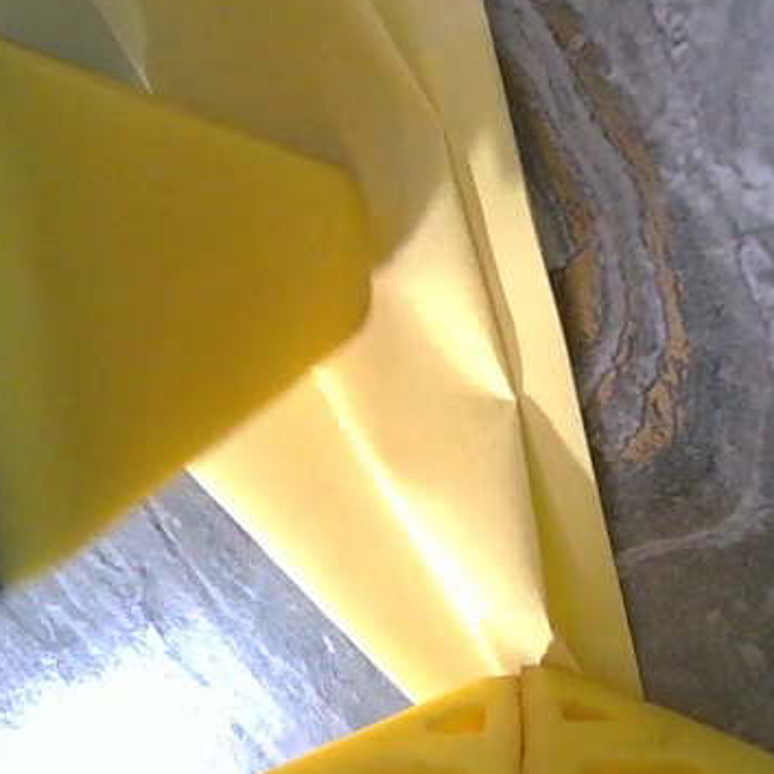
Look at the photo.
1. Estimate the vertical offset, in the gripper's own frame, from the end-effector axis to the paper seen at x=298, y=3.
Up: 0.071 m.
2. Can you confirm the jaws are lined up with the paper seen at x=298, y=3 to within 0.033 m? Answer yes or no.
No.
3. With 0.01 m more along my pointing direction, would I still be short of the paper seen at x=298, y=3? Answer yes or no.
Yes.
